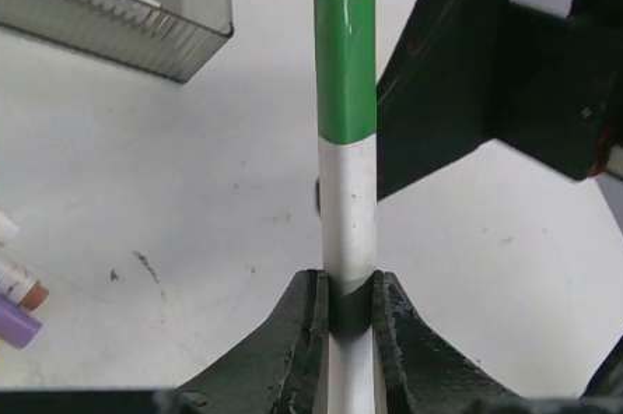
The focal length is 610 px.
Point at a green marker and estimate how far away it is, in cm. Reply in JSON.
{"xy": [345, 2], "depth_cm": 11.5}
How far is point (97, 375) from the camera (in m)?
0.25
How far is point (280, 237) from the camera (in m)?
0.34
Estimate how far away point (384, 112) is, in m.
0.18
